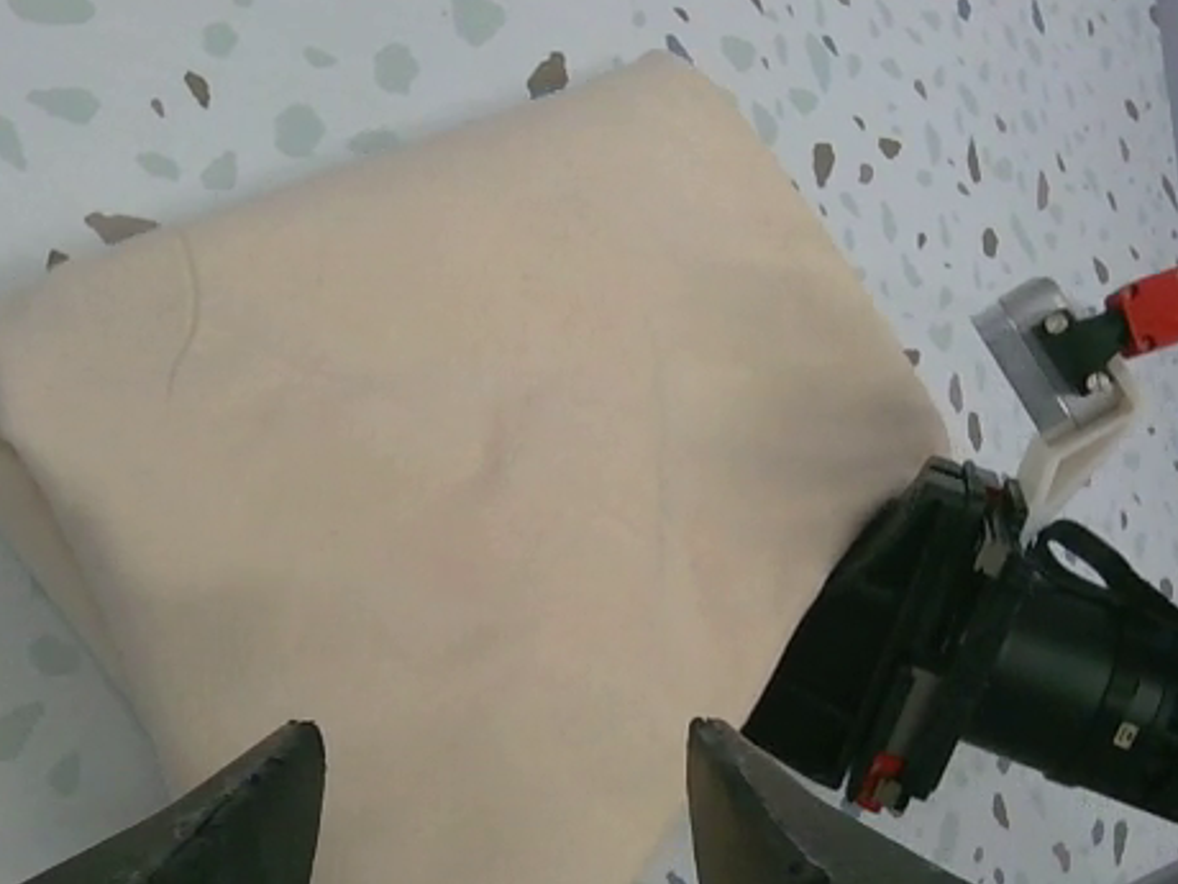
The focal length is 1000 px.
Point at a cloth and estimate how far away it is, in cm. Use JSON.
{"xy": [405, 349], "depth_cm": 26.7}
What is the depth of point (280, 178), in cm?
29.1
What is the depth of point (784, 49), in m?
0.445
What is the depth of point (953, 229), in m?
0.515
